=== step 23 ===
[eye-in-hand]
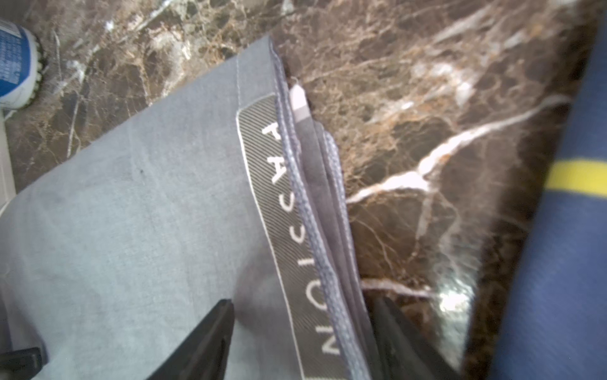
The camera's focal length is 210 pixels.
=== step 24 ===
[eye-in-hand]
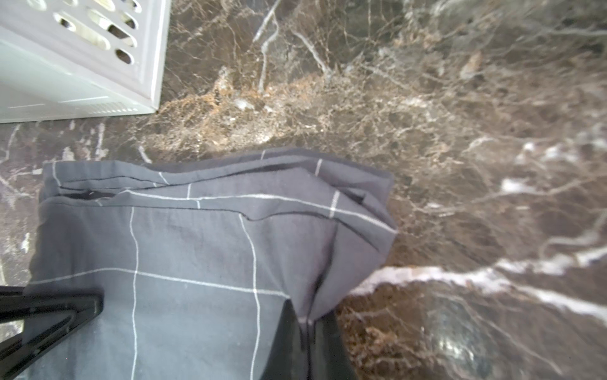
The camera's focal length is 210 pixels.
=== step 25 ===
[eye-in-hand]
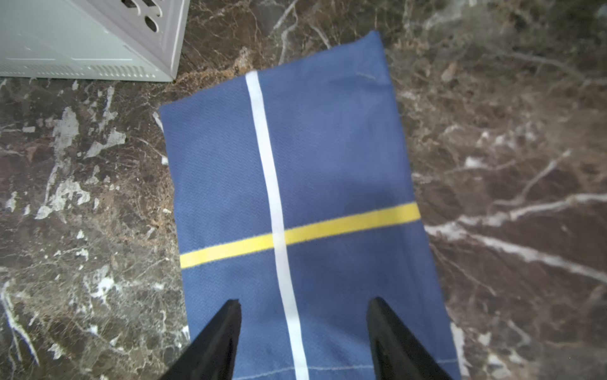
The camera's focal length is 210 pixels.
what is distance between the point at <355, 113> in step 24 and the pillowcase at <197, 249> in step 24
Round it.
5 inches
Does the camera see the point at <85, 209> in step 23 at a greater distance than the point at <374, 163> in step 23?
yes
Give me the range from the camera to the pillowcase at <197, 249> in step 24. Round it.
5 inches
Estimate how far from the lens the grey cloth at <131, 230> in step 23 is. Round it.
5 inches
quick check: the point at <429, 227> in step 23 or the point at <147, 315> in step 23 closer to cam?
the point at <429, 227> in step 23
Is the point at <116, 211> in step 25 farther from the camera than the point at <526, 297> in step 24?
yes
